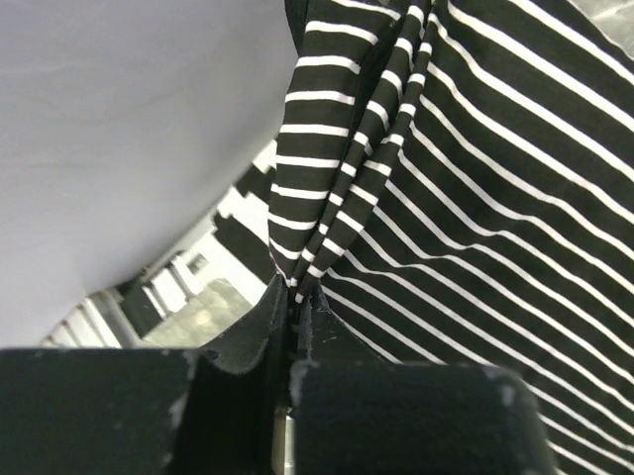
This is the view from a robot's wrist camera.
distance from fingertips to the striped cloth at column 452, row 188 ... 8.0 centimeters
